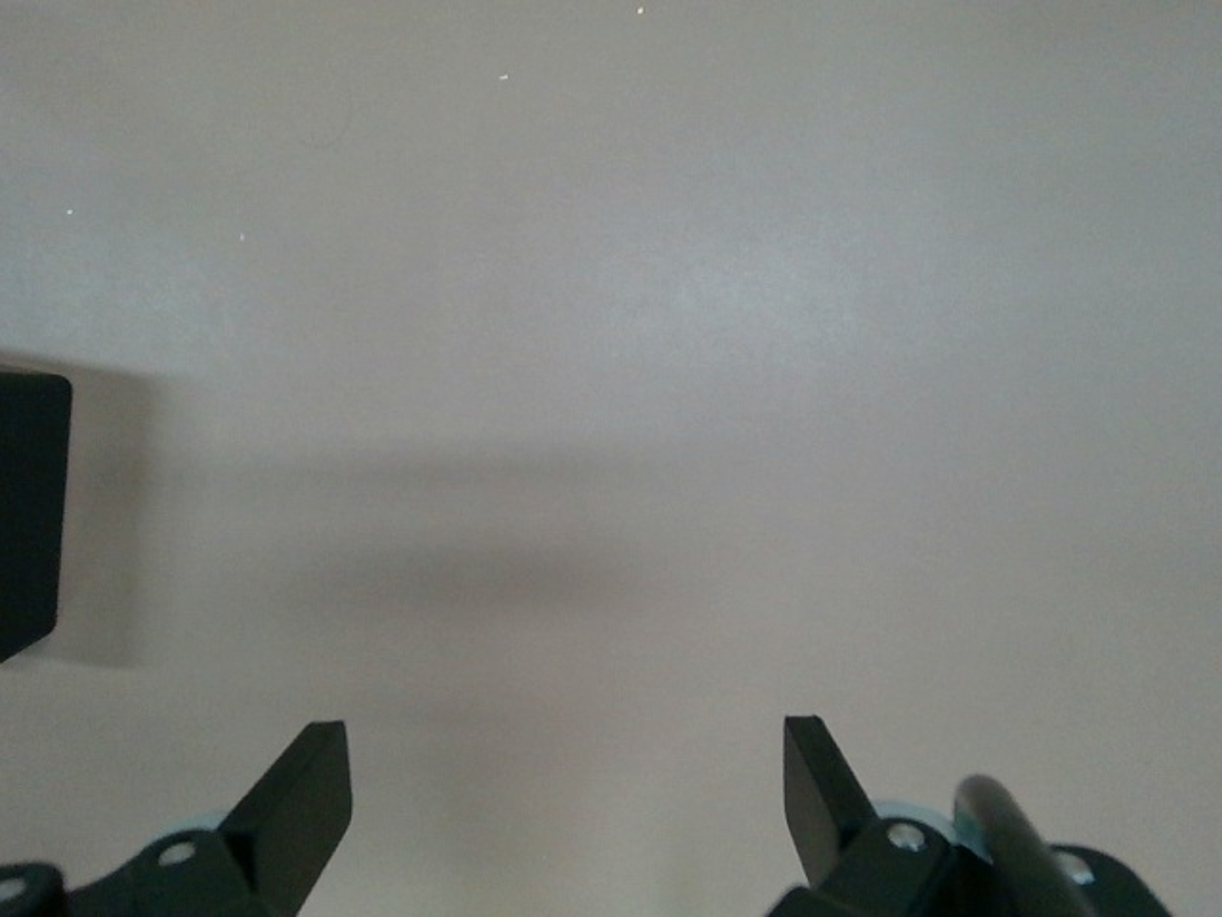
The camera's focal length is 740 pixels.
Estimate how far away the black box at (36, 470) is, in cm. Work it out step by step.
True span ≈ 21.8 cm
Opposite edges: (36, 373), (36, 640)
Span in pixels = 640 − 373 = 267 px
Depth = focal length × true span ÷ span in pixels = 740 × 21.8 ÷ 267 = 60.4 cm
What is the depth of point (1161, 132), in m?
0.558
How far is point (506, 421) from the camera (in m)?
0.597
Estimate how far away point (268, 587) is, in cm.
61.8
